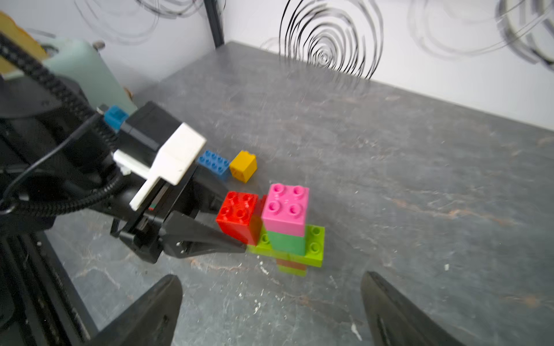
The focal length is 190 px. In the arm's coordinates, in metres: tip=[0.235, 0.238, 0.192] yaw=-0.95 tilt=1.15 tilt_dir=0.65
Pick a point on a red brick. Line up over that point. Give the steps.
Red brick: pixel (237, 215)
Spot straight below the gripper: (281, 319)
Gap right in the picture ≈ -0.035 m
Gap up in the picture ≈ 0.059 m
Picture right, in the arm's axes = (cos(yaw), sin(yaw)) = (cos(-0.95), sin(-0.95)) = (0.582, -0.813)
Picture up, in the arm's axes = (-sin(yaw), cos(yaw)) = (0.813, 0.582)
Move = gap right · picture right + gap up · picture up = -0.035 · (0.582, -0.813) + 0.059 · (0.813, 0.582) = (0.028, 0.063) m
Target = tip + move = (0.235, 0.238) + (0.028, 0.063) = (0.263, 0.301) m
Length of the move = √(0.028² + 0.063²) = 0.069 m
Already lined up (within 0.02 m)? 0.069 ≥ 0.02, so no
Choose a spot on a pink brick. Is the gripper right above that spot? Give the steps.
Pink brick: pixel (286, 209)
Spot straight below the gripper: (281, 319)
Gap right in the picture ≈ 0.008 m
Gap up in the picture ≈ 0.053 m
Picture right, in the arm's axes = (cos(yaw), sin(yaw)) = (cos(-0.95), sin(-0.95)) = (0.582, -0.813)
Picture up, in the arm's axes = (-sin(yaw), cos(yaw)) = (0.813, 0.582)
Move = gap right · picture right + gap up · picture up = 0.008 · (0.582, -0.813) + 0.053 · (0.813, 0.582) = (0.048, 0.024) m
Target = tip + move = (0.235, 0.238) + (0.048, 0.024) = (0.283, 0.262) m
Length of the move = √(0.048² + 0.024²) = 0.054 m
Lined up (within 0.02 m)? 0.054 ≥ 0.02, so no
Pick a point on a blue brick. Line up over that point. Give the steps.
Blue brick: pixel (214, 163)
Spot straight below the gripper: (281, 319)
Gap right in the picture ≈ -0.119 m
Gap up in the picture ≈ 0.217 m
Picture right, in the arm's axes = (cos(yaw), sin(yaw)) = (cos(-0.95), sin(-0.95)) = (0.582, -0.813)
Picture up, in the arm's axes = (-sin(yaw), cos(yaw)) = (0.813, 0.582)
Move = gap right · picture right + gap up · picture up = -0.119 · (0.582, -0.813) + 0.217 · (0.813, 0.582) = (0.107, 0.223) m
Target = tip + move = (0.235, 0.238) + (0.107, 0.223) = (0.342, 0.461) m
Length of the move = √(0.107² + 0.223²) = 0.247 m
Already lined up (within 0.02 m)? 0.247 ≥ 0.02, so no
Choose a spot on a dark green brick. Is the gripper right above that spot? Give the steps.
Dark green brick: pixel (286, 241)
Spot straight below the gripper: (281, 319)
Gap right in the picture ≈ 0.007 m
Gap up in the picture ≈ 0.043 m
Picture right, in the arm's axes = (cos(yaw), sin(yaw)) = (cos(-0.95), sin(-0.95)) = (0.582, -0.813)
Picture up, in the arm's axes = (-sin(yaw), cos(yaw)) = (0.813, 0.582)
Move = gap right · picture right + gap up · picture up = 0.007 · (0.582, -0.813) + 0.043 · (0.813, 0.582) = (0.039, 0.019) m
Target = tip + move = (0.235, 0.238) + (0.039, 0.019) = (0.274, 0.257) m
Length of the move = √(0.039² + 0.019²) = 0.043 m
Lined up (within 0.02 m)? 0.043 ≥ 0.02, so no
